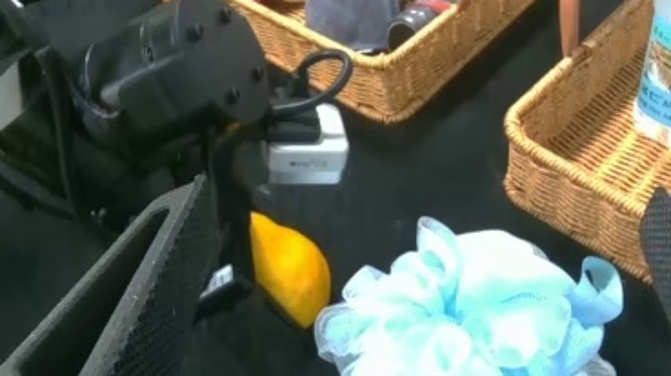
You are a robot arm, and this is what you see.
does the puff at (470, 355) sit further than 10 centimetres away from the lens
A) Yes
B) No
A)
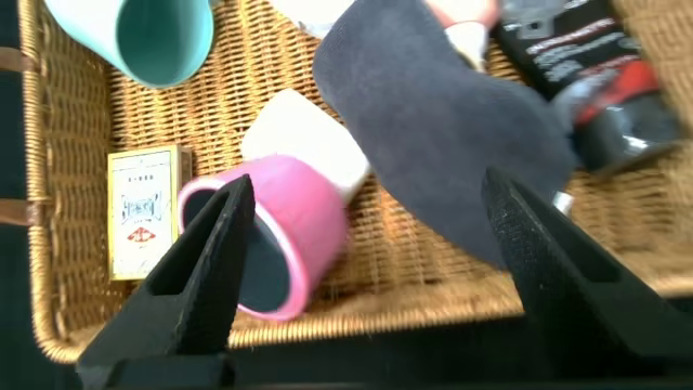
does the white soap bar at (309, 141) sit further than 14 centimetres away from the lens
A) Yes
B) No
A)
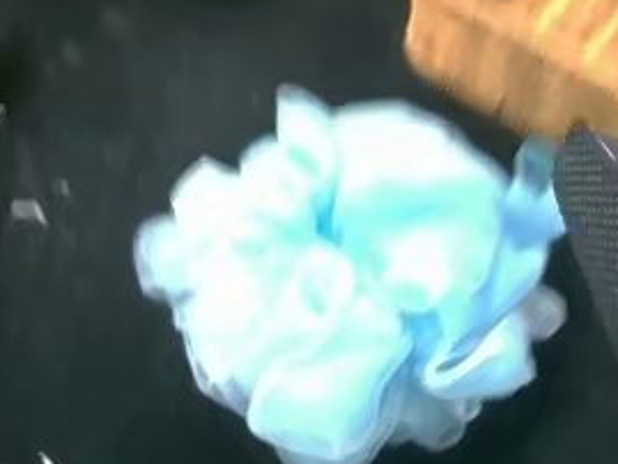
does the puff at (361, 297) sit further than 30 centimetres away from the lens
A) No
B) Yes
A)
